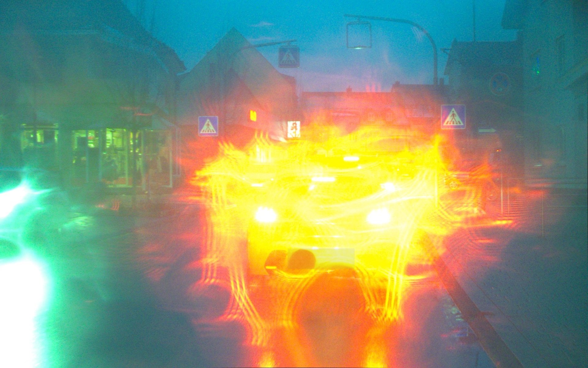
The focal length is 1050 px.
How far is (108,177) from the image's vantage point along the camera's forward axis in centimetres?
4491

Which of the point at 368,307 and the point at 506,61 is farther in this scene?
the point at 506,61

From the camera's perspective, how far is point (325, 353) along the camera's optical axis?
36.4 feet

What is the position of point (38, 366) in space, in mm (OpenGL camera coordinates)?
(-1891, -1378, -7828)

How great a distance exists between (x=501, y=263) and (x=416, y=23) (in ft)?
60.2

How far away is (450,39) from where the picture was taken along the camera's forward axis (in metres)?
32.2

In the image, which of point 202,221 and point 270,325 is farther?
point 202,221

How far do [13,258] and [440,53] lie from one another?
18431mm

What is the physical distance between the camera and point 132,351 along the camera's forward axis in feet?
27.3

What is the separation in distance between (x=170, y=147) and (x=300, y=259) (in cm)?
2887

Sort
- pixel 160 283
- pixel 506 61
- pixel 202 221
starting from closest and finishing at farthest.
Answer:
pixel 160 283 → pixel 506 61 → pixel 202 221

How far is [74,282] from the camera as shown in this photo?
19715 mm

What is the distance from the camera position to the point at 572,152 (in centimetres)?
3333

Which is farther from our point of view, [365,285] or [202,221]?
[202,221]

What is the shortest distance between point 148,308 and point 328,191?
7.56ft

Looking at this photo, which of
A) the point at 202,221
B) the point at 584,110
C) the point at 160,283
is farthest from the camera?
the point at 202,221

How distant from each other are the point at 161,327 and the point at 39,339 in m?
1.21

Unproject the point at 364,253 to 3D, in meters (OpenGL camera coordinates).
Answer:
(0.77, -0.76, -11.09)

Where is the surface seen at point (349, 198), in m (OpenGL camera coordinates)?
(0.62, -0.19, -11.26)

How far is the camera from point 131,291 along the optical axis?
1234cm

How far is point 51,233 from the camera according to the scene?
19.4 metres

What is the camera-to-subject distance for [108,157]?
4489cm

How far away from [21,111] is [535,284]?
3651 cm
